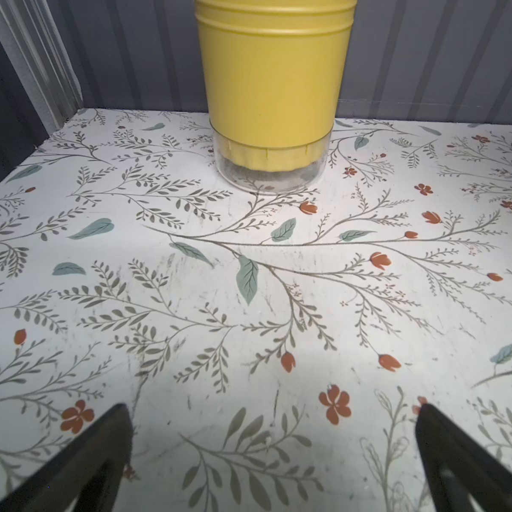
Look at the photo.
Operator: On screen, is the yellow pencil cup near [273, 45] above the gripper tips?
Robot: Yes.
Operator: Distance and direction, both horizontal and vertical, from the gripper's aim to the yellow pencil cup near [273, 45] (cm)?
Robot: 0.1 cm right, 11.4 cm up.
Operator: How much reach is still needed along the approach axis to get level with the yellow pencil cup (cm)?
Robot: Around 14.1 cm.
